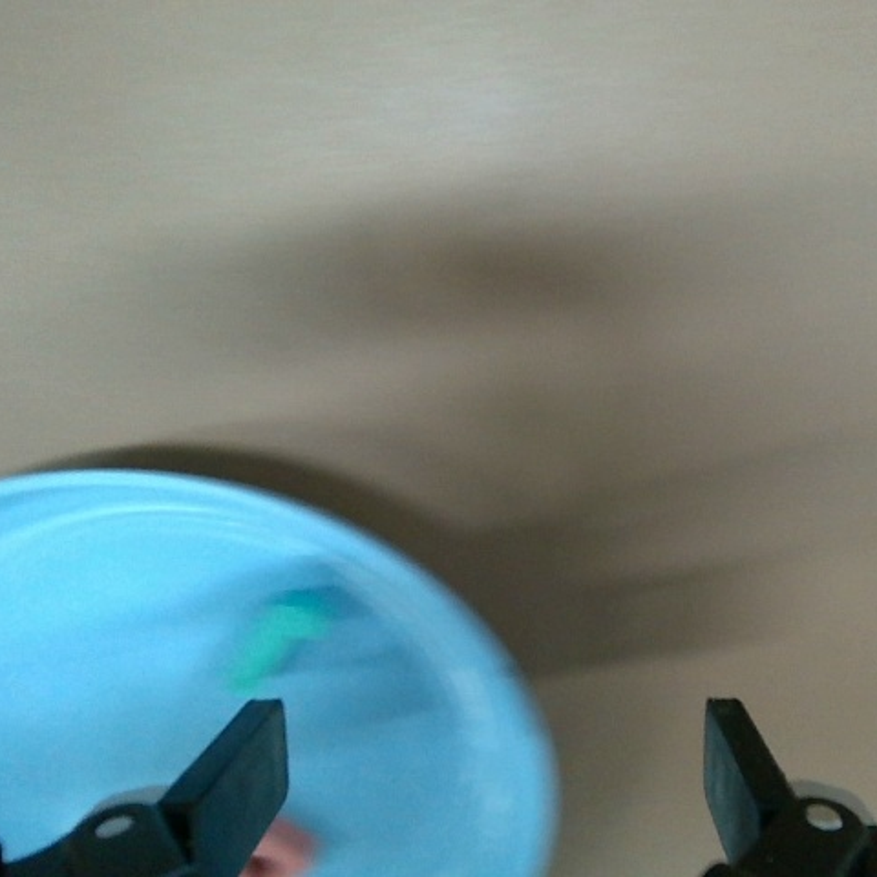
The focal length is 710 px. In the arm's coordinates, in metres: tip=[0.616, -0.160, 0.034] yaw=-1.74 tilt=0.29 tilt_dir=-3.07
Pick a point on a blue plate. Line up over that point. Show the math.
Blue plate: at (137, 640)
Going straight down, the gripper lands at: (497, 677)
Gap right in the picture ≈ -0.096 m
Gap up in the picture ≈ 0.003 m
Picture right, in the arm's axes = (cos(yaw), sin(yaw)) = (cos(-1.74), sin(-1.74)) = (-0.168, -0.986)
Picture up, in the arm's axes = (-sin(yaw), cos(yaw)) = (0.986, -0.168)
Move = gap right × picture right + gap up × picture up = -0.096 × (-0.168, -0.986) + 0.003 × (0.986, -0.168) = (0.019, 0.094) m
Target = tip + move = (0.616, -0.160) + (0.019, 0.094) = (0.635, -0.066) m
Distance to move = √(0.019² + 0.094²) = 0.096 m
Lined up to begin with (within 0.02 m)? 0.096 ≥ 0.02, so no
